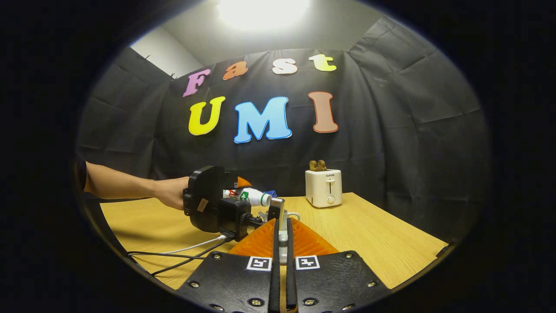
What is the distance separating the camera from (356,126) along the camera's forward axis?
0.719 metres

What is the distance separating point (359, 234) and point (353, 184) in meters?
0.534

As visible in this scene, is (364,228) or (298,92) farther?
(298,92)

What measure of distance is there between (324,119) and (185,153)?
97.2 cm

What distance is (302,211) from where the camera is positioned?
50.4 centimetres

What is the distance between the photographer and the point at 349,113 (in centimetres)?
74.0

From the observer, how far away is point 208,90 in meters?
0.904

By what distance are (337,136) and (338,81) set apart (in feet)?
1.594

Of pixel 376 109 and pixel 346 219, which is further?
pixel 376 109

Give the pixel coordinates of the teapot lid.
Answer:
(282, 238)

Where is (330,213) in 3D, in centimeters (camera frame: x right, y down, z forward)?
(18.5, 21.5, 43.5)

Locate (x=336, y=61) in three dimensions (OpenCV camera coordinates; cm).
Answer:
(48.2, -92.1, 77.7)

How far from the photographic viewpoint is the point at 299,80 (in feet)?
2.680

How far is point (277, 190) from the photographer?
0.800 m

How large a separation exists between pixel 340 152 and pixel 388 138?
12.44 inches

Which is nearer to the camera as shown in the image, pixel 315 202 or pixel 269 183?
pixel 315 202

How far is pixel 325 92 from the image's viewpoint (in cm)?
77.6

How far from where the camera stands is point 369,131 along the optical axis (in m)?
0.672
